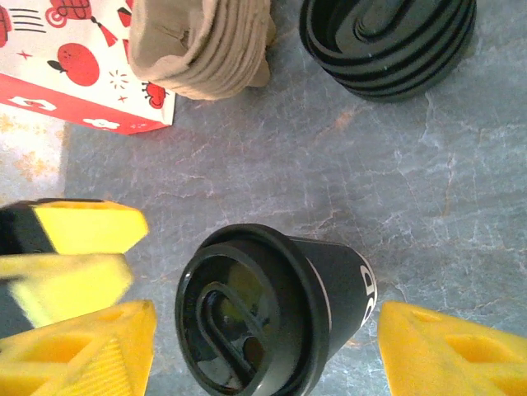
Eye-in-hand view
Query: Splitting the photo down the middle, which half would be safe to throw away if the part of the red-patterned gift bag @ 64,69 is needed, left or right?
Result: Right
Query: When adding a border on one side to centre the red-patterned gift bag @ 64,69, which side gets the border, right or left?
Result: Left
